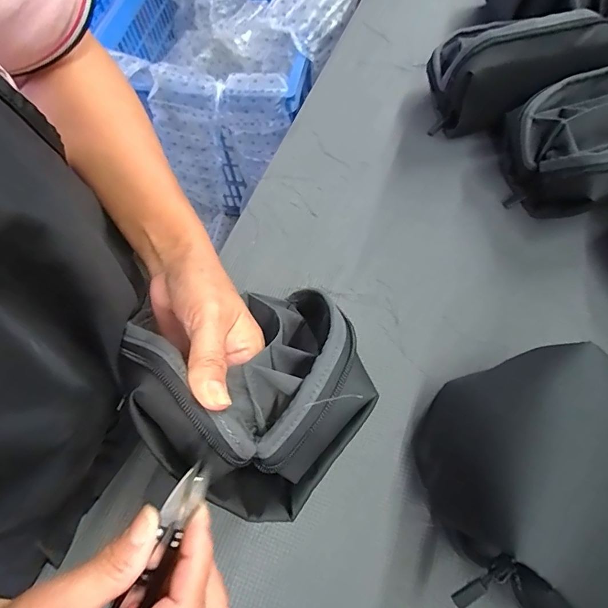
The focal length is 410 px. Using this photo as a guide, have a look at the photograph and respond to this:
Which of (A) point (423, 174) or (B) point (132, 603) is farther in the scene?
(A) point (423, 174)

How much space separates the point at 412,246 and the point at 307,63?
100.2 centimetres

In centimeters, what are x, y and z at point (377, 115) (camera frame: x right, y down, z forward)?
(10.2, -26.1, 57.2)

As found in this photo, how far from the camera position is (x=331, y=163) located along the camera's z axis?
51.5cm

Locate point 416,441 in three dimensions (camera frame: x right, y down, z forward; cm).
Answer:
(9.5, 11.6, 35.0)

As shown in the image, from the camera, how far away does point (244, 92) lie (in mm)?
1078

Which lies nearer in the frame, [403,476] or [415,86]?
[403,476]

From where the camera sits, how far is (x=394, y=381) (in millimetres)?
382

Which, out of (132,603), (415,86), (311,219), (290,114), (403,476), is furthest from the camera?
(290,114)

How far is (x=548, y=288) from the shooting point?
0.421 metres

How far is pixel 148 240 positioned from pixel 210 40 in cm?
168.3

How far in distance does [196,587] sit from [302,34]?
1.316 m

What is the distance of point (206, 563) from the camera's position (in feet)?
0.593

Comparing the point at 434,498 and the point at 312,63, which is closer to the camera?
the point at 434,498

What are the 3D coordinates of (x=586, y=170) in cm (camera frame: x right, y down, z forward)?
(25.0, -11.8, 36.6)

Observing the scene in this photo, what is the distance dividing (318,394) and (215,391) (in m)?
0.053

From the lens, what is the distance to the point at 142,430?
0.211 meters

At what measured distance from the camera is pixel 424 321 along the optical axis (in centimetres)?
41.2

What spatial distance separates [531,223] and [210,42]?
5.266 ft

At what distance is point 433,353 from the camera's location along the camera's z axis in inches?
15.50

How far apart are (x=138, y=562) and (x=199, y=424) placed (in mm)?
62

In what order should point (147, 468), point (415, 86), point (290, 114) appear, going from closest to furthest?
point (147, 468), point (415, 86), point (290, 114)

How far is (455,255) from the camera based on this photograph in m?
0.451
